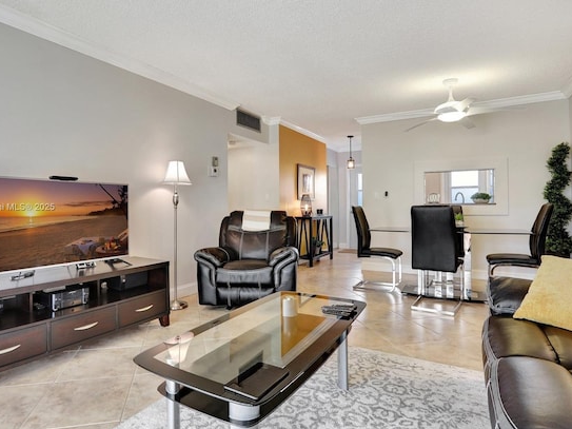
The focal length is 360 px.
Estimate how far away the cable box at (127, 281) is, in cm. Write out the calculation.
Edges: (107, 285), (148, 278)
True span ≈ 37.4 cm
Span in the image = √((148 - 107)² + (285 - 278)²) = 42 px
Depth = focal length · true span / span in the image = 360 · 37.4 / 42 = 320.6 cm
